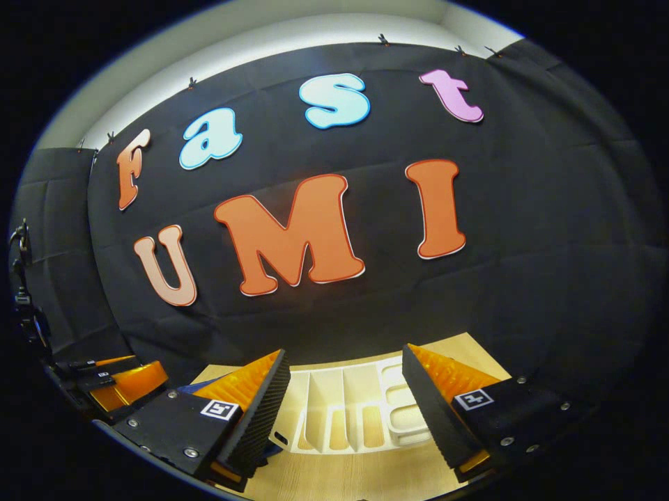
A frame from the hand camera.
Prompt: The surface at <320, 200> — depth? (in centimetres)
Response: Depth: 53.2 cm.

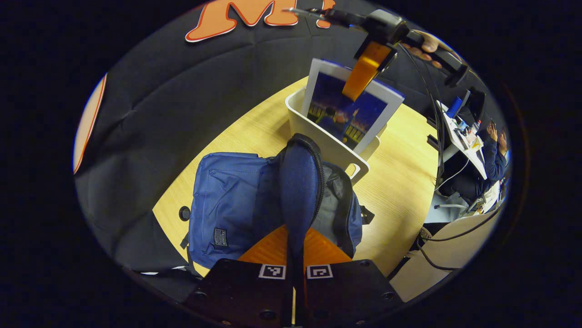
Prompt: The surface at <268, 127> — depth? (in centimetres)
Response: Depth: 51.6 cm.

